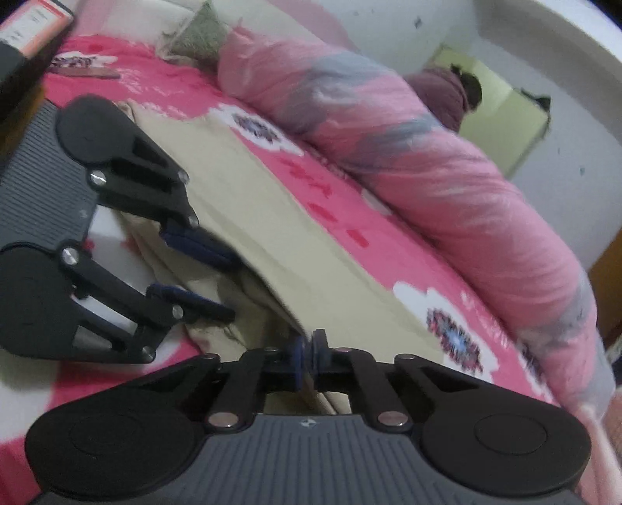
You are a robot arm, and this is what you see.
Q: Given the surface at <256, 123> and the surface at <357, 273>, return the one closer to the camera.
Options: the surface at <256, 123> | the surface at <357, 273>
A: the surface at <357, 273>
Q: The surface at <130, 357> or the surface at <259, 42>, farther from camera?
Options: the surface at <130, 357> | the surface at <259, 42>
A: the surface at <259, 42>
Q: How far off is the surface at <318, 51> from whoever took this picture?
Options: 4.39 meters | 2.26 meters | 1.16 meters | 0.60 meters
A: 0.60 meters
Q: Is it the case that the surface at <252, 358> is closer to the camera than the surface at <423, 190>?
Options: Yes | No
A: Yes
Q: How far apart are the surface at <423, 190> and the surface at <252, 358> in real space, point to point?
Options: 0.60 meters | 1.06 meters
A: 0.60 meters
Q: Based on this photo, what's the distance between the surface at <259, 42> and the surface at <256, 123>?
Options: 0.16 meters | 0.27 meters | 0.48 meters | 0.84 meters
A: 0.27 meters
